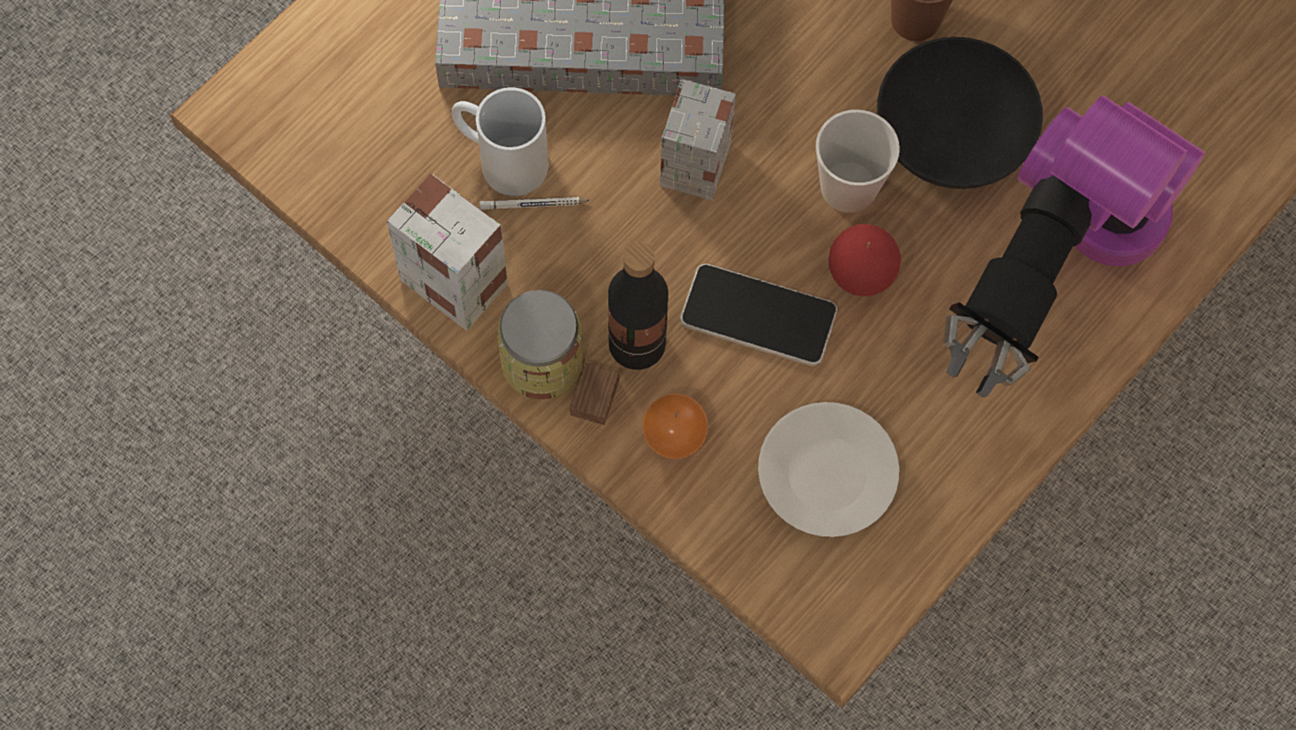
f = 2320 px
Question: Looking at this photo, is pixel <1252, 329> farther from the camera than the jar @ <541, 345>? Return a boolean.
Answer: True

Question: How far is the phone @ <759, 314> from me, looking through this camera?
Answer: 243 cm

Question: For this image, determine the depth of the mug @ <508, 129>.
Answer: 248 cm

